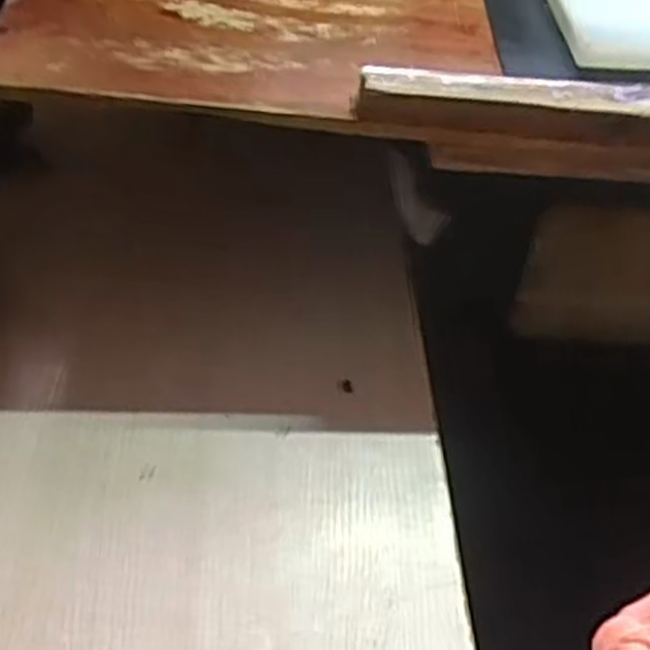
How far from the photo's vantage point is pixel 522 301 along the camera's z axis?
1.224 meters

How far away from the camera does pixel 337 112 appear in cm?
61.4

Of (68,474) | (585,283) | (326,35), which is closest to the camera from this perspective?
(68,474)

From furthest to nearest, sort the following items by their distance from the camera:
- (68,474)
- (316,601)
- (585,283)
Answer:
(585,283)
(68,474)
(316,601)

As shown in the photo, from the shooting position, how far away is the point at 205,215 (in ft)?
3.010

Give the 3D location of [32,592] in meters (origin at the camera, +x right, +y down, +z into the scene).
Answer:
(-0.179, 0.164, 0.556)

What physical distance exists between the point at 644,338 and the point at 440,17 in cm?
74.3

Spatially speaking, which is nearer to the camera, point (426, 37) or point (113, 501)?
point (113, 501)

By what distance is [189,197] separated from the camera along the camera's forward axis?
899 millimetres

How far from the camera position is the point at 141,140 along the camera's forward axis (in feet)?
2.733

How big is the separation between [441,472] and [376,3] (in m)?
0.395

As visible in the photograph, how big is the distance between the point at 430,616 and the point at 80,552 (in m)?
0.226

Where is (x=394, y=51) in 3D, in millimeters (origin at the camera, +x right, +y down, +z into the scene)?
(56, -218, 691)

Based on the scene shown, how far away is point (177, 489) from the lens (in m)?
0.613

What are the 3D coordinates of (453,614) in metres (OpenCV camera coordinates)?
(0.080, 0.180, 0.550)

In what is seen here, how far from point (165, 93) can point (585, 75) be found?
1.027 ft

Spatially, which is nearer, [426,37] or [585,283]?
[426,37]

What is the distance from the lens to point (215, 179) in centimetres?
87.1

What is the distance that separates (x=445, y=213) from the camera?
97.2 centimetres

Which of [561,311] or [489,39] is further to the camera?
[561,311]

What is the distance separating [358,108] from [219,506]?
29.1 centimetres

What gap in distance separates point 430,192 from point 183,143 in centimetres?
27.5

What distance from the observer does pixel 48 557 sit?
57.4 cm
